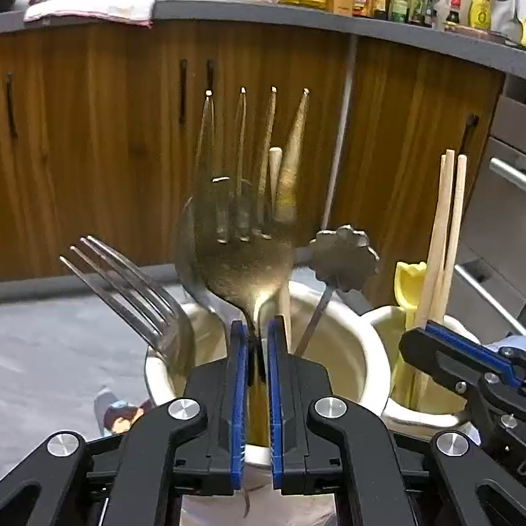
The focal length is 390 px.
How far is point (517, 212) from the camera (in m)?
0.55
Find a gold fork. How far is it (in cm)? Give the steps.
Pixel: (245, 221)
Edge pixels: (197, 258), (291, 267)
Span in pixels = √((291 - 197)² + (267 - 258)²) = 94 px
Real span ≈ 3.4 cm
Distance from the camera = focal length × real span / span in pixels = 390 × 3.4 / 94 = 14.1 cm
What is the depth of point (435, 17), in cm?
106.5
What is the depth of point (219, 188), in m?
0.14
